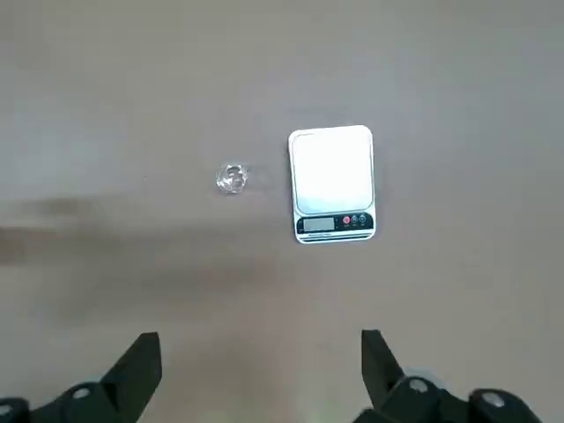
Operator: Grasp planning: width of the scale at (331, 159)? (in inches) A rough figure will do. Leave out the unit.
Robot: 6
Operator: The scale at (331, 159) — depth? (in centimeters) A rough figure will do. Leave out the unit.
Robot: 59
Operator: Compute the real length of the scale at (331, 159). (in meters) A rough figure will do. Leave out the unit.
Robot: 0.20
